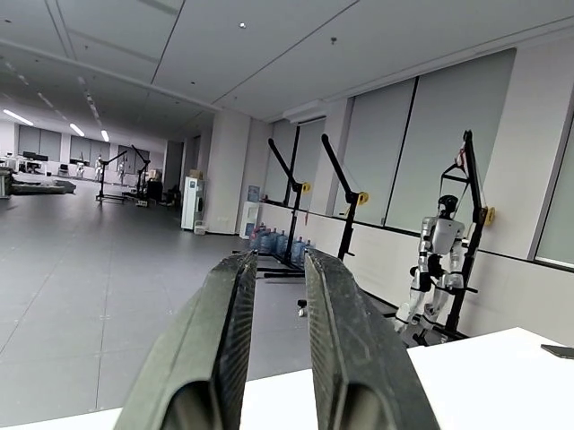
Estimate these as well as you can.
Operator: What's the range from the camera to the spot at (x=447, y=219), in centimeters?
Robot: 180.6 cm.
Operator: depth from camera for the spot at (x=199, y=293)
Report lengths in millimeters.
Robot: 70 mm.
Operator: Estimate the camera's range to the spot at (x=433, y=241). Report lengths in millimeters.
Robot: 1813 mm.
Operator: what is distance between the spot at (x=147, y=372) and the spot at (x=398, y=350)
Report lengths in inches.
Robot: 2.0 in.
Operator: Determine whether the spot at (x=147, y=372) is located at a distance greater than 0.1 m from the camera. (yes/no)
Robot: No.
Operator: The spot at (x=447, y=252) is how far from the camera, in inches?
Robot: 71.2 in.
